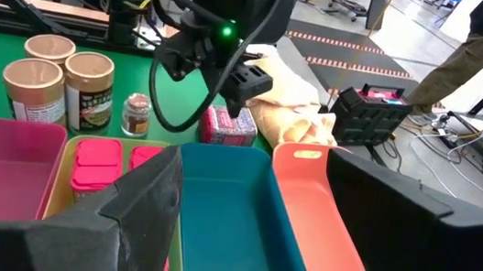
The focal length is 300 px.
With col = int(2 * x / width), which index would the small jar at pixel (x=137, y=102) get, column 1 or column 0?
Column 0.
Which side of the frame should the arm head for if it wants to touch the small jar at pixel (x=137, y=102): right or left?
Left.
